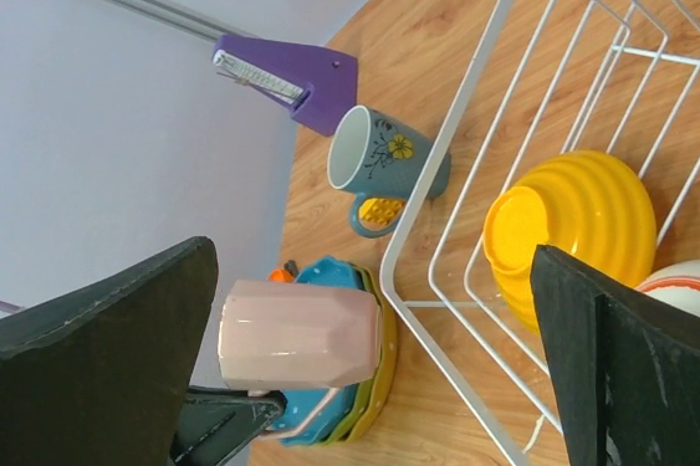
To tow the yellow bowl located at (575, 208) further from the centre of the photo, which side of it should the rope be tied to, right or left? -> right
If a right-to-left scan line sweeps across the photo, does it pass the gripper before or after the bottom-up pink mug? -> before
